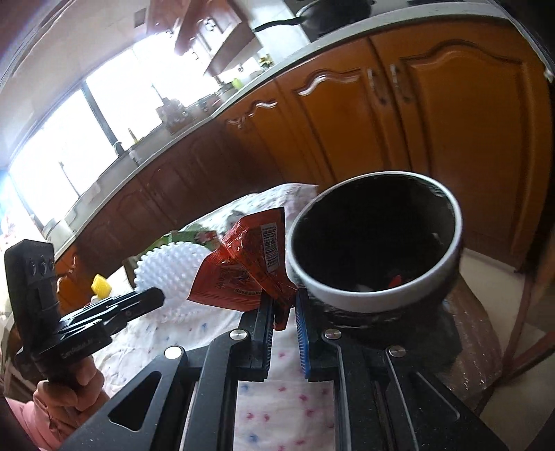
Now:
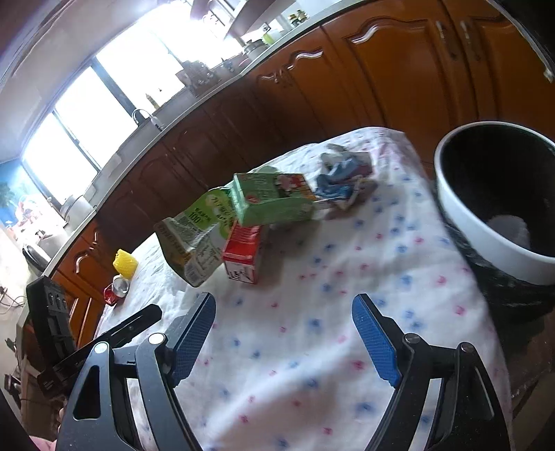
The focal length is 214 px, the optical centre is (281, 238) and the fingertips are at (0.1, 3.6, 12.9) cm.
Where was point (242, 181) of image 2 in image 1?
[174, 235]
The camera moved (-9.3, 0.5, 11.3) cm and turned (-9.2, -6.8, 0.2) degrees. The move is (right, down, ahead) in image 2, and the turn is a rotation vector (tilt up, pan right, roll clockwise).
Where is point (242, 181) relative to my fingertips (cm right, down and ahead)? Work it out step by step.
In image 1: (174, 235)
Lens distortion: too large to triangulate
Depth: about 19.8 cm
Right of the camera: about -3.8 cm
Down from the camera: about -5.4 cm
From the fingertips = (right, down, depth) - fingertips = (-3.8, -5.4, 19.8) - (0.1, 3.6, 12.9) = (-3.9, -9.0, 6.9) cm
Between the fingers? no
